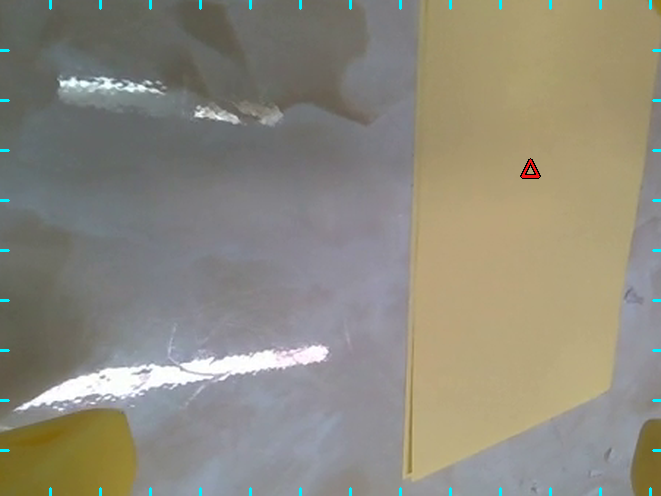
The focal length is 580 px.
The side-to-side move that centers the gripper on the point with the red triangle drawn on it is 41 mm right.
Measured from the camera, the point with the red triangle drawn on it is 163 mm away.
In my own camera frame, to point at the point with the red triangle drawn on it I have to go up.
